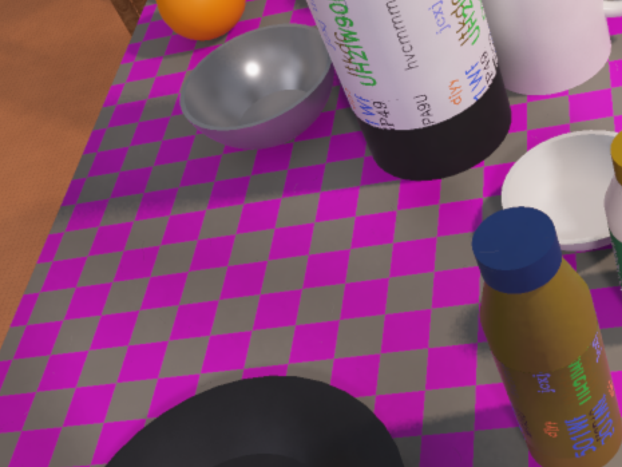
Operator: what depth is the bottle @ (546, 343) at
Measure in centimetres.
Robot: 36.4 cm
Operator: Of the bowl @ (260, 87) and the spot at (594, 407), which is a longer way from the camera?
Robot: The bowl @ (260, 87)
Operator: What's the distance to the spot at (209, 390) from the camera position, in centimetres?
Robot: 51.2 cm
Operator: what depth is the spot at (586, 161) at
Measure in centimetres.
Robot: 53.4 cm
Operator: Give me the depth of the spot at (293, 70). Measure in centimetres.
Robot: 68.2 cm
Operator: Please determine how far apart the bowl @ (260, 87) and the bottle @ (546, 343) are. Measure in centimetres.
Robot: 37.2 cm
Operator: Compute the depth of the spot at (320, 459) in camera coordinates. Measure in centimetres.
Robot: 47.2 cm
